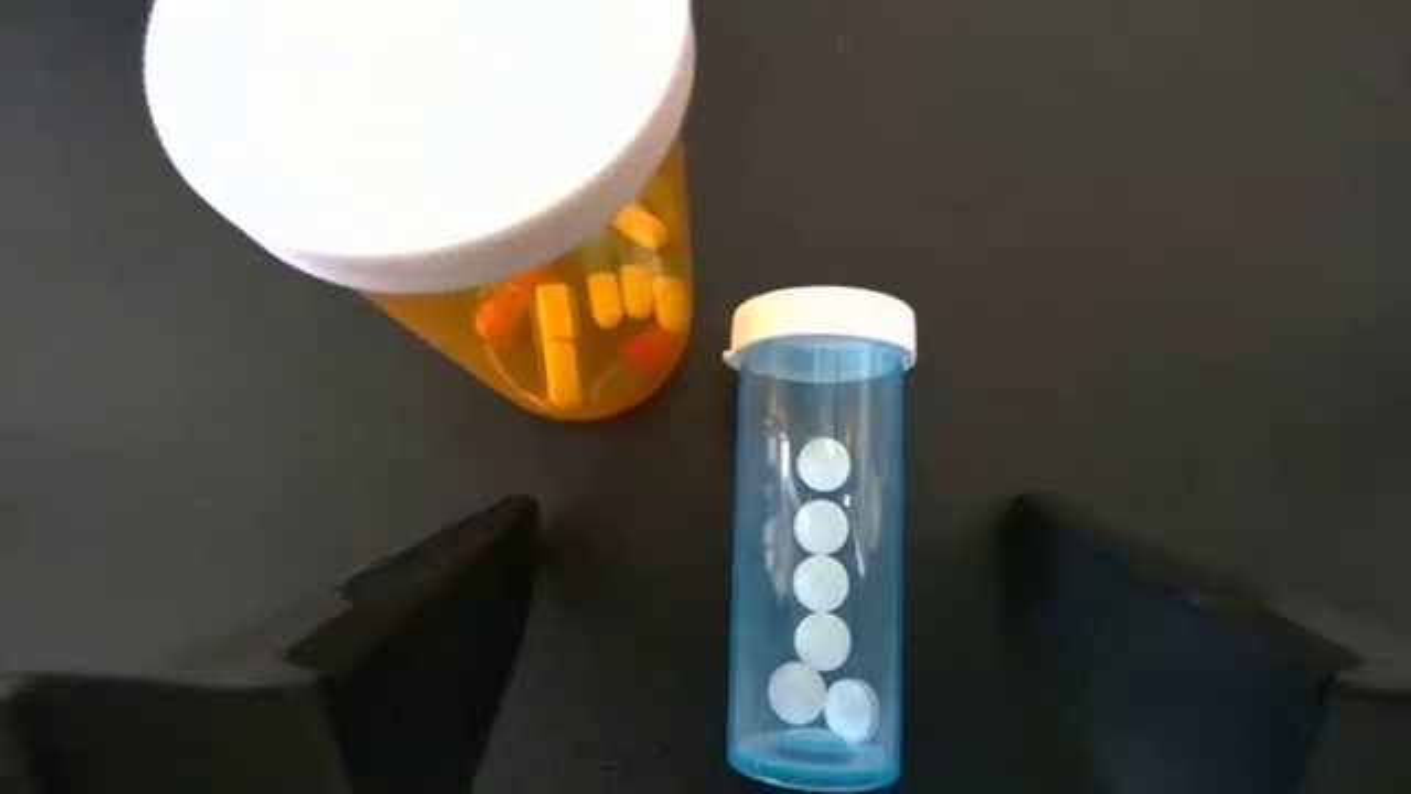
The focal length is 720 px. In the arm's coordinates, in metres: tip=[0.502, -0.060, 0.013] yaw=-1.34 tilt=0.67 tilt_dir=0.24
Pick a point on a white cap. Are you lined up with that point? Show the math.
White cap: at (849, 312)
Spot straight below the gripper: (777, 526)
Error right in the picture ≈ 0.007 m
Error up in the picture ≈ 0.022 m
Picture right, in the arm's axes = (cos(yaw), sin(yaw)) = (cos(-1.34), sin(-1.34)) = (0.229, -0.973)
Picture up, in the arm's axes = (-sin(yaw), cos(yaw)) = (0.973, 0.229)
Move = error right × picture right + error up × picture up = 0.007 × (0.229, -0.973) + 0.022 × (0.973, 0.229) = (0.023, -0.002) m
Target = tip + move = (0.502, -0.060) + (0.023, -0.002) = (0.525, -0.062) m
Length of the move = √(0.023² + (-0.002)²) = 0.023 m
Lined up (within 0.02 m)? 0.023 ≥ 0.02, so no
